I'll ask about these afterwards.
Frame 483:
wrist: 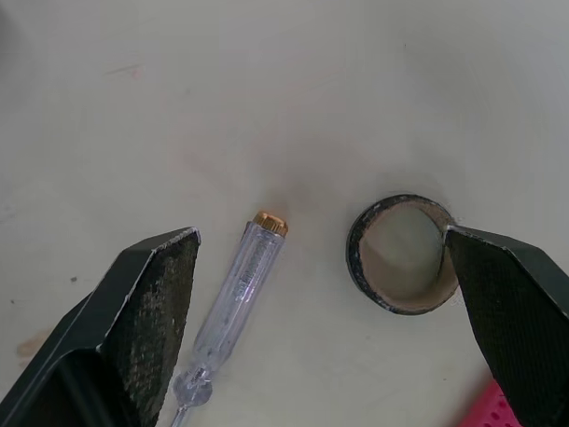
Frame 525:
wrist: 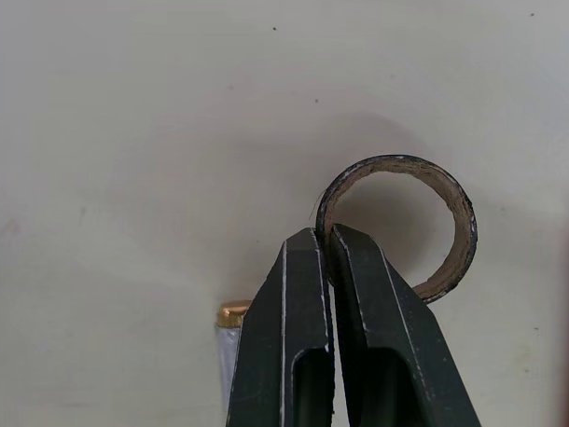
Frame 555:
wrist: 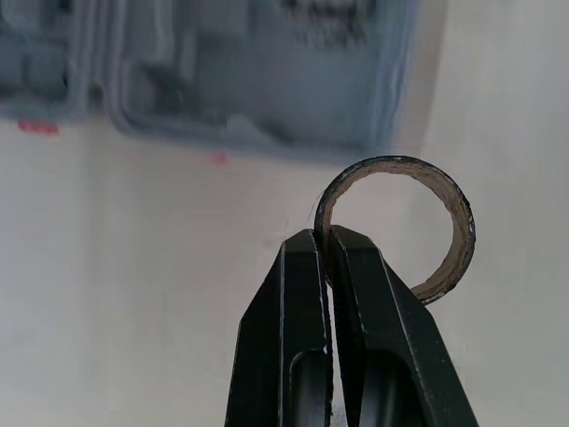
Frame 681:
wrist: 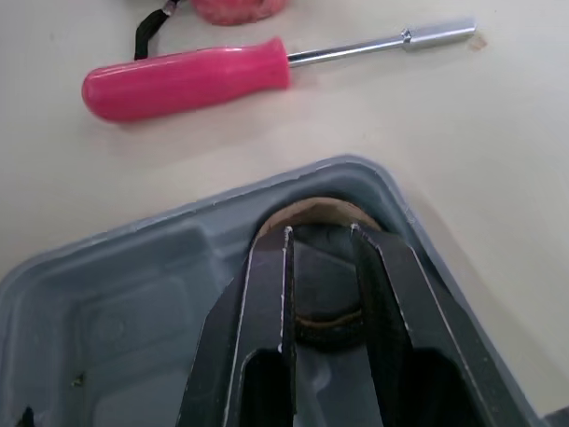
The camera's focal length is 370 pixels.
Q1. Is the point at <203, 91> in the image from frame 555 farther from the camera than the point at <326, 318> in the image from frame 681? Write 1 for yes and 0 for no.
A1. 1

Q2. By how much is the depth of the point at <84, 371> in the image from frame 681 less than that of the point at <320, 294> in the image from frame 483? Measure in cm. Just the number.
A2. 2.4

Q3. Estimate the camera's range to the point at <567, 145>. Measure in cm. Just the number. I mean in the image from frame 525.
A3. 10.8

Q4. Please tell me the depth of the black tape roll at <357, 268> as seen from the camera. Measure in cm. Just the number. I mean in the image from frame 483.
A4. 12.6

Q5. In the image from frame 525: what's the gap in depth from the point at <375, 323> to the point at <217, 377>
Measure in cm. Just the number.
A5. 4.0

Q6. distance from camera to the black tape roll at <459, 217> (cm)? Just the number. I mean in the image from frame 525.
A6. 9.9

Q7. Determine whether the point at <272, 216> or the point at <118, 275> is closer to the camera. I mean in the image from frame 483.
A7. point at <118, 275>

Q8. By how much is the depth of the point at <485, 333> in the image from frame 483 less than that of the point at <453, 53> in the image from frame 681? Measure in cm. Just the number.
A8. 7.3

